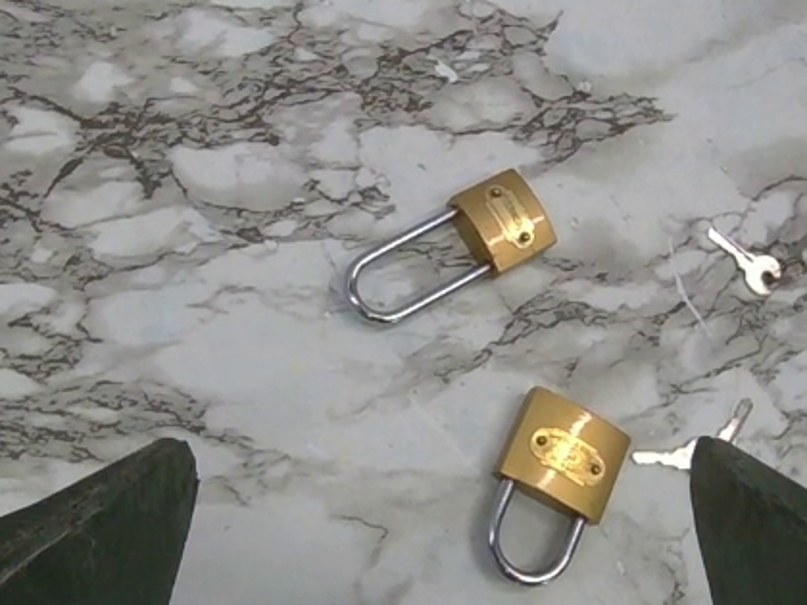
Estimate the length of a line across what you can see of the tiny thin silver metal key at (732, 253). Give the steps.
Real span ≈ 3.2 cm
Edges: (707, 237), (774, 281)
Span in the image = √((774 - 707)² + (281 - 237)²) = 80 px
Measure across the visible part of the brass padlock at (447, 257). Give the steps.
Real span ≈ 2.4 cm
Edges: (428, 219), (462, 286)
Span in the image = √((462 - 428)² + (286 - 219)²) = 75 px
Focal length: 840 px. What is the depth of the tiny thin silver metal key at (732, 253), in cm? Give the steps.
Depth = focal length × real span / span in the image = 840 × 3.2 / 80 = 33.6 cm
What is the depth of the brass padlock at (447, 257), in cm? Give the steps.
Depth = focal length × real span / span in the image = 840 × 2.4 / 75 = 26.9 cm
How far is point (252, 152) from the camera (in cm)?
26.0
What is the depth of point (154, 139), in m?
0.250
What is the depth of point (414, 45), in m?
0.290
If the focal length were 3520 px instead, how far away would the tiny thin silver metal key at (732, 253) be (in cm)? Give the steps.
Depth = focal length × real span / span in the image = 3520 × 3.2 / 80 = 140.8 cm
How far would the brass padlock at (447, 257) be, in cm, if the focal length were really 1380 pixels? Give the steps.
Depth = focal length × real span / span in the image = 1380 × 2.4 / 75 = 44.2 cm
